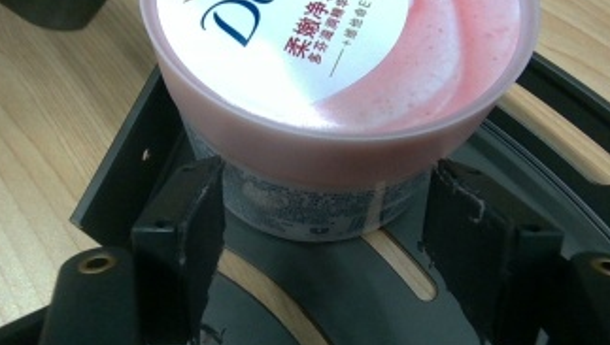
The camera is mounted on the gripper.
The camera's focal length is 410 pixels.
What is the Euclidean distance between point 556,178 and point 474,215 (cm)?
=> 9.7
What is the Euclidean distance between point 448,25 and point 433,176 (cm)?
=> 3.5
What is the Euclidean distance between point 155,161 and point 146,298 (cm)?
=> 7.3
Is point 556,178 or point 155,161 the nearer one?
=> point 155,161
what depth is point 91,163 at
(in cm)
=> 15.0
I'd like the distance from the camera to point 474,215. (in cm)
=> 8.2
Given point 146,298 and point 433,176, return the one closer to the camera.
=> point 146,298
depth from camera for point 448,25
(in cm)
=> 9.5
